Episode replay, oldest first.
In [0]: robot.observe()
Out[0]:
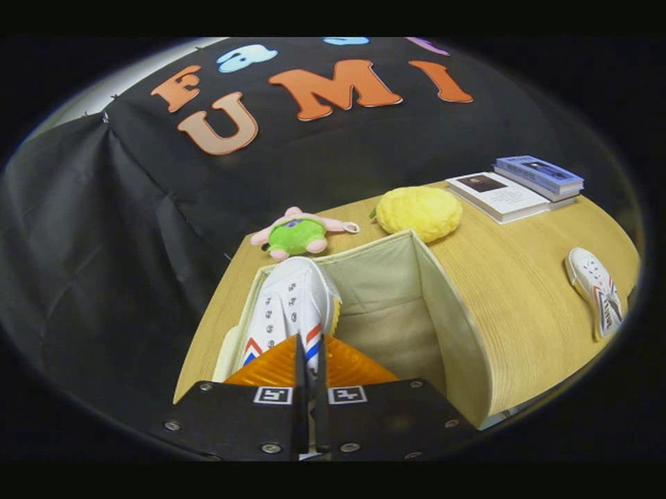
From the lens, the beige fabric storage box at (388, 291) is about 28 centimeters away.
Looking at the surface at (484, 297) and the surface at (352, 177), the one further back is the surface at (352, 177).
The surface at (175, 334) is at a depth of 69 centimeters.
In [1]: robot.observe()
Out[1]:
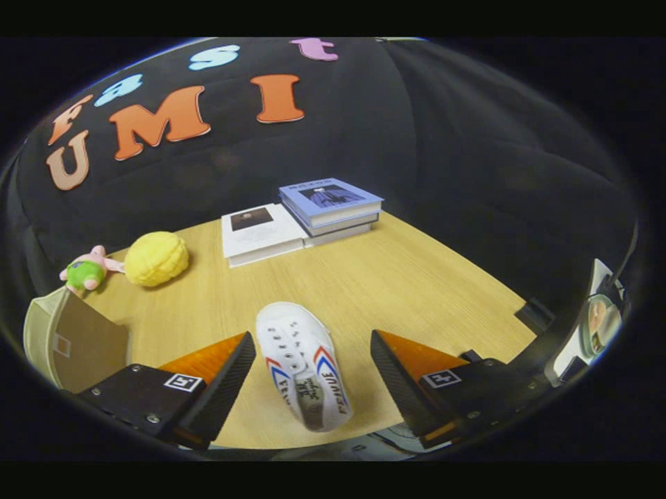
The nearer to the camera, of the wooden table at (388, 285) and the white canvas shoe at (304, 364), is the white canvas shoe.
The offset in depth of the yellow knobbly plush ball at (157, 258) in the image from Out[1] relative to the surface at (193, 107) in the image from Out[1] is -16 centimeters.
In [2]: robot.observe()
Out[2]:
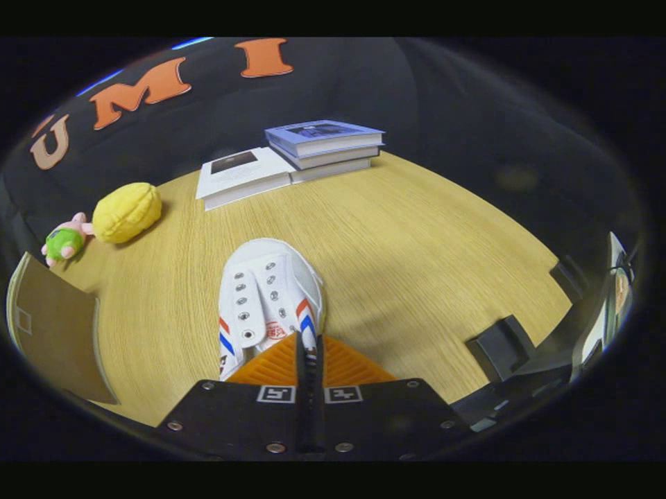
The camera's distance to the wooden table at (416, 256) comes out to 23 centimeters.
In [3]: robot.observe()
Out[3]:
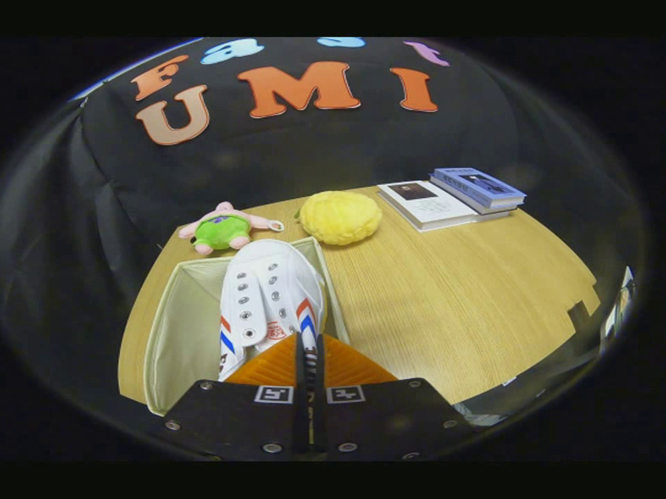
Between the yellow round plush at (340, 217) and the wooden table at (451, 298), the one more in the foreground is the wooden table.
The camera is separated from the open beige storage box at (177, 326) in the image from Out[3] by 21 centimeters.
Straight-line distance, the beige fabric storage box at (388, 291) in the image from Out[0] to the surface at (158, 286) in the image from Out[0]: 86 centimeters.
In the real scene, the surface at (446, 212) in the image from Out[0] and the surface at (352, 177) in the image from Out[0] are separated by 47 centimeters, point to point.
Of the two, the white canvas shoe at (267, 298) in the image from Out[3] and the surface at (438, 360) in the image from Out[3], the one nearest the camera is the white canvas shoe at (267, 298) in the image from Out[3].
